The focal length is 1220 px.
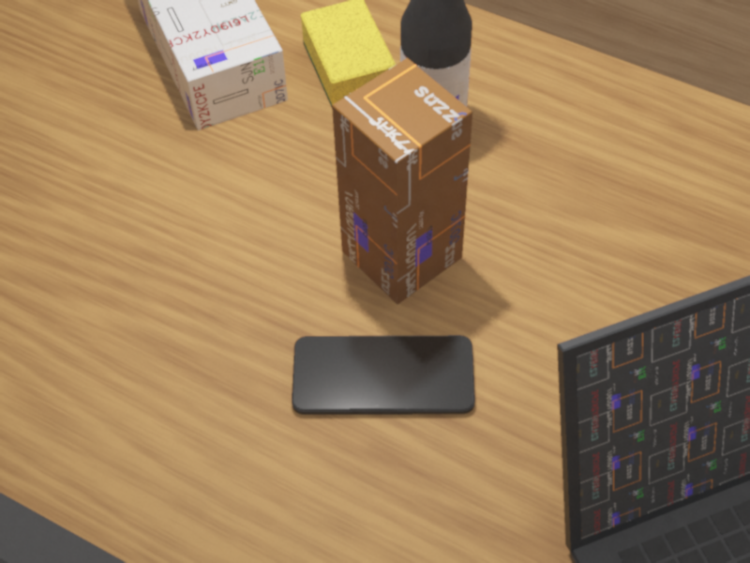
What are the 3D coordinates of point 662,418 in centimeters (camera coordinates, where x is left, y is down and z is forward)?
(-19.6, 9.3, 82.9)

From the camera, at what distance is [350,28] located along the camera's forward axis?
1146mm

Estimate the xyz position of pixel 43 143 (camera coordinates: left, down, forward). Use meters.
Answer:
(0.307, -0.128, 1.126)

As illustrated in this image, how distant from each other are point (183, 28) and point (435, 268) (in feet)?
1.079

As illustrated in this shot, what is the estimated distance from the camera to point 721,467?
88.7 centimetres

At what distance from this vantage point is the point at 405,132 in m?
0.881

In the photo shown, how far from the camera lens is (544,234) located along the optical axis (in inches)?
41.62

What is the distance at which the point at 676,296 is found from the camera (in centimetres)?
101.8

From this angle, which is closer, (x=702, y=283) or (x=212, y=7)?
(x=702, y=283)

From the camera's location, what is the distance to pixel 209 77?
3.557ft

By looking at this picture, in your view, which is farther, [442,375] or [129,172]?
[129,172]

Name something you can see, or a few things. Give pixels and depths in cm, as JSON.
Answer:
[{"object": "box", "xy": [402, 177], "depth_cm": 88.5}]

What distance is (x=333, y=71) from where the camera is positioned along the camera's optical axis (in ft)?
3.658

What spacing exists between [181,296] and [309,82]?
0.265 m

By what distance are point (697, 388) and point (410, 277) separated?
26.9 cm

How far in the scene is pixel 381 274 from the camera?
100.8 centimetres

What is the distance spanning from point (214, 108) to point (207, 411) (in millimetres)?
303

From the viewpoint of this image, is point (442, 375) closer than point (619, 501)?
No
